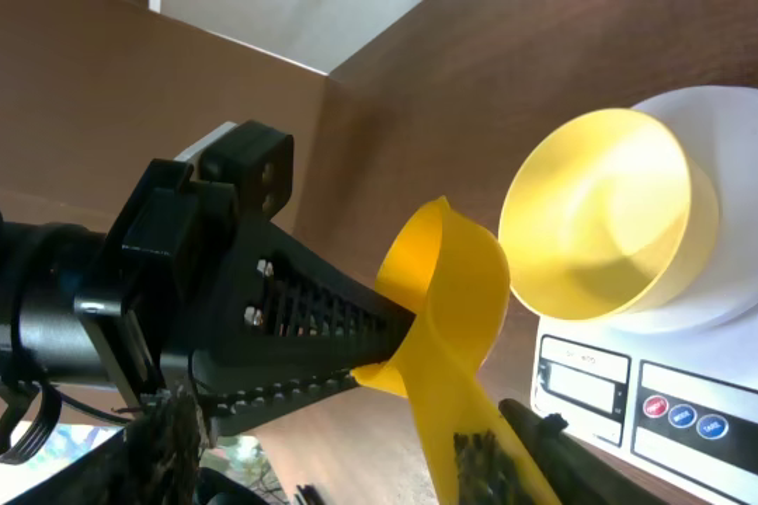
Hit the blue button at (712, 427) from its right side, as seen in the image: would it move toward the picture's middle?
yes
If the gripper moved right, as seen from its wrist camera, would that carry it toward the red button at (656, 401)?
yes
